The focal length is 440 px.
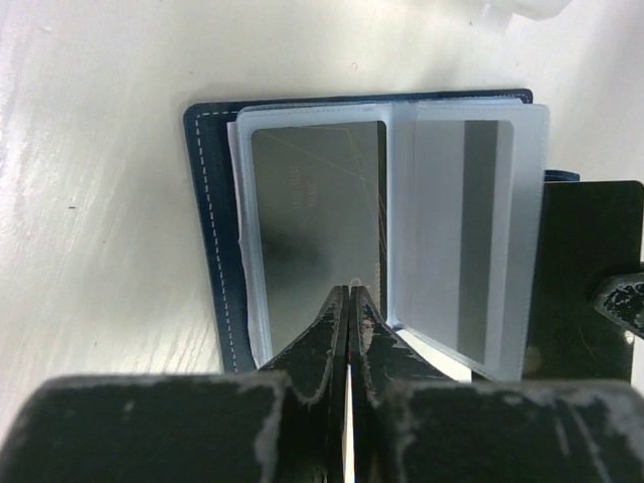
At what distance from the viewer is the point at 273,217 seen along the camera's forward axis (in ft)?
0.485

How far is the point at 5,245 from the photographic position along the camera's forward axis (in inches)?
5.00

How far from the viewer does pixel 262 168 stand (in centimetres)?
14.2

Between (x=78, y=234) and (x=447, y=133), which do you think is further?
(x=447, y=133)

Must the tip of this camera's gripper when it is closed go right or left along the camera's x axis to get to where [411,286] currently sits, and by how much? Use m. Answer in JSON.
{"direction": "right", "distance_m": 0.028}

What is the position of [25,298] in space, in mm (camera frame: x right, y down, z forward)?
(-86, 17, 132)

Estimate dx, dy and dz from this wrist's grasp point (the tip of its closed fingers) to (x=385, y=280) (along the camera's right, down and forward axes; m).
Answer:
(0.017, -0.003, 0.031)

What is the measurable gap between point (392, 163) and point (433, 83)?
4.1 centimetres

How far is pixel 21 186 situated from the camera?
0.125m

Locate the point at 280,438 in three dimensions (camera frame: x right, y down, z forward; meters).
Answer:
(-0.003, 0.015, 0.034)

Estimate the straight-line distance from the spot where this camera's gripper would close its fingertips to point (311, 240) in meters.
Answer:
0.025

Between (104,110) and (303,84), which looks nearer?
(104,110)

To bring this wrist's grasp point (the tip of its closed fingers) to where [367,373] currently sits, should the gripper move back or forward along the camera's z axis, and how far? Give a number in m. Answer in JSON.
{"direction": "back", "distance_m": 0.073}

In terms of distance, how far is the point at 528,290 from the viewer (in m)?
0.137

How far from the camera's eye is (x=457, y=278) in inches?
6.37

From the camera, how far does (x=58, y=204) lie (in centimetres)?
13.0

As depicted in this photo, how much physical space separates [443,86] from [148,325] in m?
0.147

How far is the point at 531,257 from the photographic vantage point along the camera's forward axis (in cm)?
13.5

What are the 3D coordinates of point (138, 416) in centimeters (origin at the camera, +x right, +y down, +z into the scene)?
(-1.3, 1.3, 3.2)

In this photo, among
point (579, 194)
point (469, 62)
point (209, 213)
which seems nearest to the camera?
point (579, 194)

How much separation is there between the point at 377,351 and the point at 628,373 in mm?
103

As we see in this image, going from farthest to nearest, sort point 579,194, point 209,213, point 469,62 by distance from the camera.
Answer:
point 469,62
point 209,213
point 579,194

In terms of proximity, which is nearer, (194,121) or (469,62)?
(194,121)

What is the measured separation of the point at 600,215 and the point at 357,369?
9.4cm

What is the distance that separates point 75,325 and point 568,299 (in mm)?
156

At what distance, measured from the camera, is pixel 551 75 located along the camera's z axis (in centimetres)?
20.7
